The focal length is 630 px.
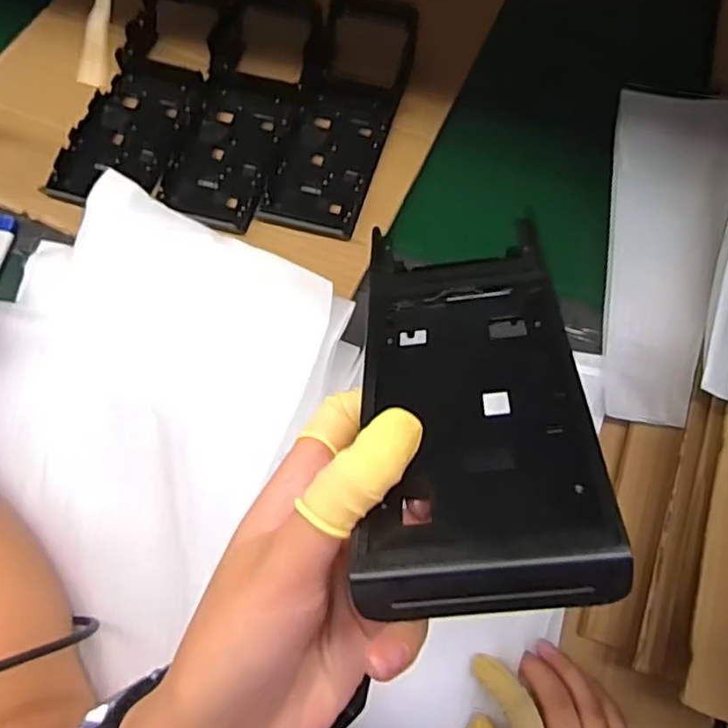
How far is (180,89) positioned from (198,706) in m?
0.514

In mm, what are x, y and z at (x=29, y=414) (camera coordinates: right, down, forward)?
(-203, 31, 406)

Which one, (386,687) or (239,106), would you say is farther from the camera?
(239,106)

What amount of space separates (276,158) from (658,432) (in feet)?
1.187

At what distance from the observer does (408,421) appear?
187 millimetres

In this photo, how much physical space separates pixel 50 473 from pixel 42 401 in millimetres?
44

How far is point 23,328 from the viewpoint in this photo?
423 mm

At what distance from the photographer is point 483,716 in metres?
0.369

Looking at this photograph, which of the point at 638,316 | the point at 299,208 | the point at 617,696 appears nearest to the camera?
the point at 617,696

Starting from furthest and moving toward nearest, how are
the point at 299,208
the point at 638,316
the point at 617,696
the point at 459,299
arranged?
the point at 299,208 → the point at 638,316 → the point at 617,696 → the point at 459,299

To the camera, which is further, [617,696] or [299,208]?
[299,208]

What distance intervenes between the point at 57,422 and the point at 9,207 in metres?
0.227

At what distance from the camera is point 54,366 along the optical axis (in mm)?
412

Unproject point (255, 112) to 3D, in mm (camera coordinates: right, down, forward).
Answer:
(-91, -215, 550)

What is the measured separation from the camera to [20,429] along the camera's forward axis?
0.406 m

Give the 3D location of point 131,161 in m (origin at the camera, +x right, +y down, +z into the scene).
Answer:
(-0.186, -0.164, 0.530)

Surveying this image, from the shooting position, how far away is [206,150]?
0.538m

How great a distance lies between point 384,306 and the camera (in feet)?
0.882

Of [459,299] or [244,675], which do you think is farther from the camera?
[459,299]

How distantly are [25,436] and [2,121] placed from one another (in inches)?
13.00

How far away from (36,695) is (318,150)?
16.36 inches

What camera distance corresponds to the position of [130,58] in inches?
22.24

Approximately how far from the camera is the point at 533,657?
36.9cm
